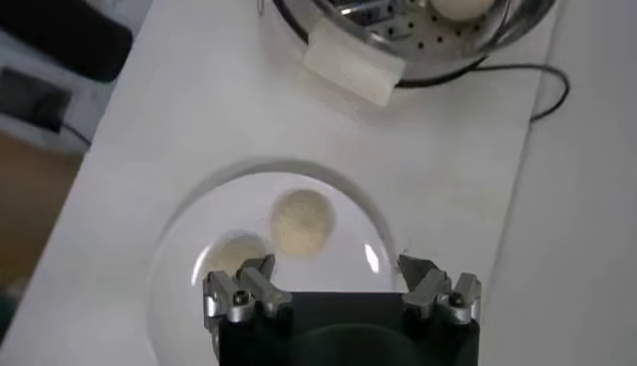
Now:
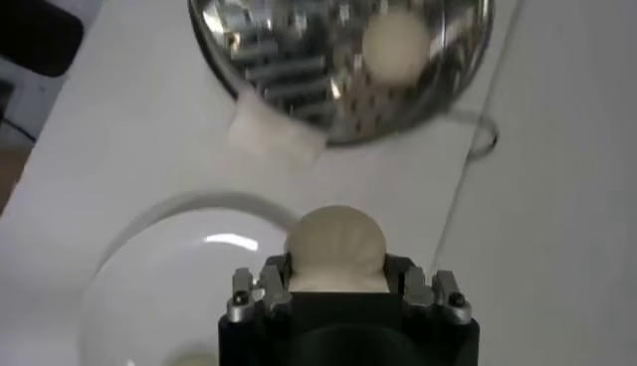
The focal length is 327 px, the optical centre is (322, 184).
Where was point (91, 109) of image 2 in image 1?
[148, 70]
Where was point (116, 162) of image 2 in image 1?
[178, 123]
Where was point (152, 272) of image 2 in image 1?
[226, 237]
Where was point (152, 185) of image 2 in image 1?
[217, 144]
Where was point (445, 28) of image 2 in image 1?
out of view
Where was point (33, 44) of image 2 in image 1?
[85, 50]
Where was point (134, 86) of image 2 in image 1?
[189, 41]
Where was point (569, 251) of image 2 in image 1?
out of view
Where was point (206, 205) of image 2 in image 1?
[275, 162]
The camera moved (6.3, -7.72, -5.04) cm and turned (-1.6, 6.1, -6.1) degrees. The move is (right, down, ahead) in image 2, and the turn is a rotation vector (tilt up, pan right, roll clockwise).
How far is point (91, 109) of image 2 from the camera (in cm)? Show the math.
Match in image 1: (148, 70)
Lens distortion: small
Without the rotation = (148, 70) rotated by (1.6, -6.1, 6.1) degrees = (113, 31)
Shift in y = 31 − 109 = -78 px
Pixels from centre = 31 − 184 = -153 px
Depth = (focal length × move down − pixels from centre × move ahead) / shift = (327 × (-7.72) − (-153) × (-5.04)) / (-78) = (-2524.44 − 771.12) / (-78) = -3295.56 / (-78) = 42.3 cm
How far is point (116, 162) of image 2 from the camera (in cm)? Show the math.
Match in image 1: (178, 123)
Lens distortion: small
Without the rotation = (178, 123) rotated by (1.6, -6.1, 6.1) degrees = (142, 92)
Shift in y = 92 − 162 = -70 px
Pixels from centre = 92 − 184 = -92 px
Depth = (focal length × move down − pixels from centre × move ahead) / shift = (327 × (-7.72) − (-92) × (-5.04)) / (-70) = (-2524.44 − 463.68) / (-70) = -2988.12 / (-70) = 42.7 cm
